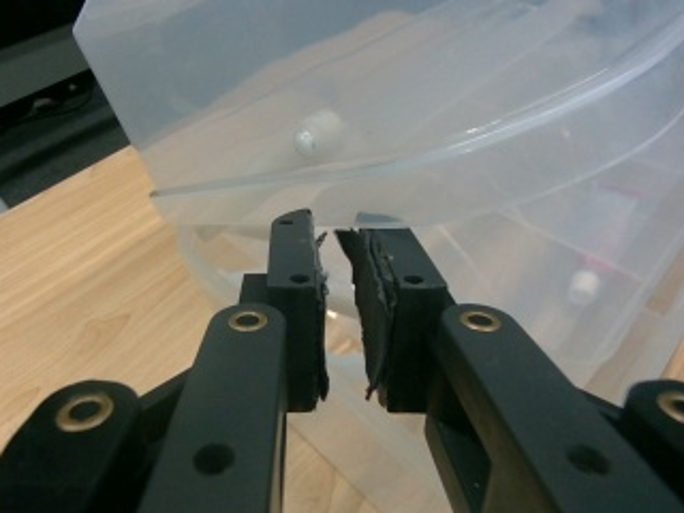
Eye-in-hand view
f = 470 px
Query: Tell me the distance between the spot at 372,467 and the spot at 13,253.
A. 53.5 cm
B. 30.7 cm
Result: B. 30.7 cm
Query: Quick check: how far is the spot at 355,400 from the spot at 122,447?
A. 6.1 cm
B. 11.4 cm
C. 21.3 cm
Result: C. 21.3 cm
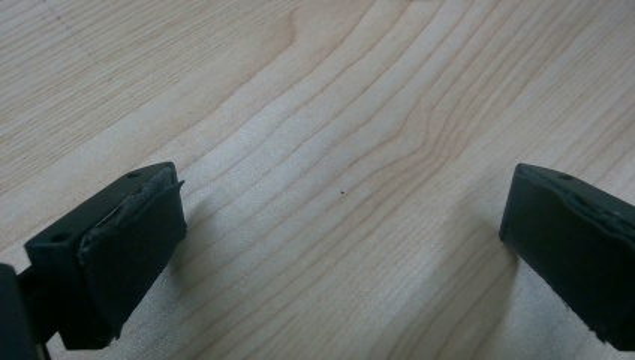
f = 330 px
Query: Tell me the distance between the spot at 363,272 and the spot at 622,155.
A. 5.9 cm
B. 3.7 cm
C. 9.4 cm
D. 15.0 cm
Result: C. 9.4 cm
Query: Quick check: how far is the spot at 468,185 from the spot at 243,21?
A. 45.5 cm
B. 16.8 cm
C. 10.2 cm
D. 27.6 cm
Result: C. 10.2 cm
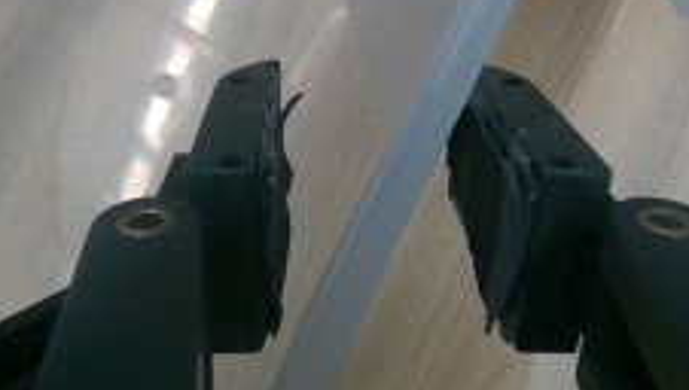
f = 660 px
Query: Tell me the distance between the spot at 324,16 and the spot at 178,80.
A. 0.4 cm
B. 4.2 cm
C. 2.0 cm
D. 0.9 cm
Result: B. 4.2 cm
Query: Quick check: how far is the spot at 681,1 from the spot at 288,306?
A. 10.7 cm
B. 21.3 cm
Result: A. 10.7 cm
